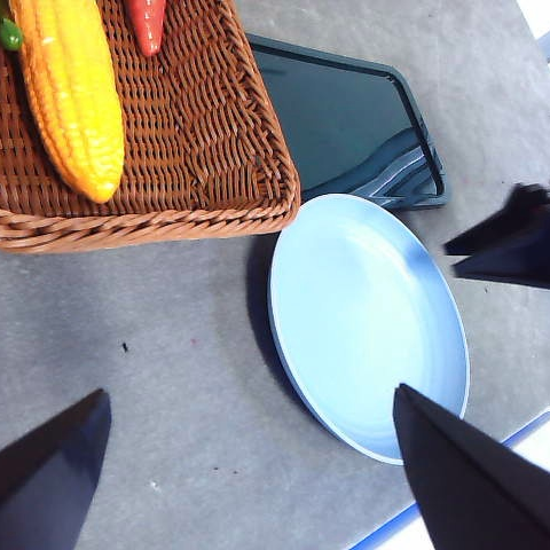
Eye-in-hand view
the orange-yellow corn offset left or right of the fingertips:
90 millimeters left
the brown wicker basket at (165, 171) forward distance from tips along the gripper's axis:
234 millimeters
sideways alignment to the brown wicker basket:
58 millimeters left
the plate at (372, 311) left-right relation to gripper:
right
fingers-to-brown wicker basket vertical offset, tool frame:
17 millimeters up
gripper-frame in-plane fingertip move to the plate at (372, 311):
94 millimeters right, then 102 millimeters down
